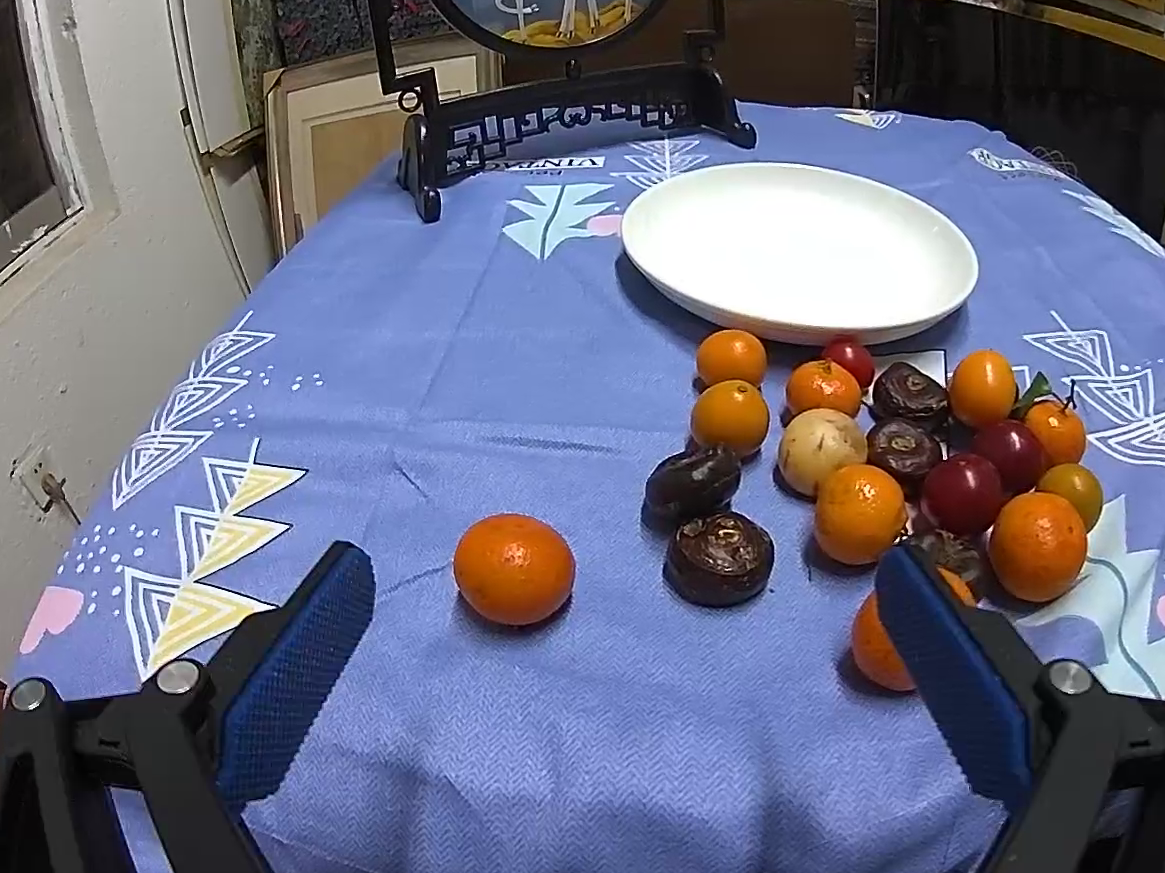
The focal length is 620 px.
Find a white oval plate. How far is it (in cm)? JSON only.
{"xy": [773, 249], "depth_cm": 45.3}
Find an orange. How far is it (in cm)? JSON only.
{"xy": [512, 560], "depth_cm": 21.0}
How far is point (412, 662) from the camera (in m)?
0.205
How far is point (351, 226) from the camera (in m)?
0.552
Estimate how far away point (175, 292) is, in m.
1.155
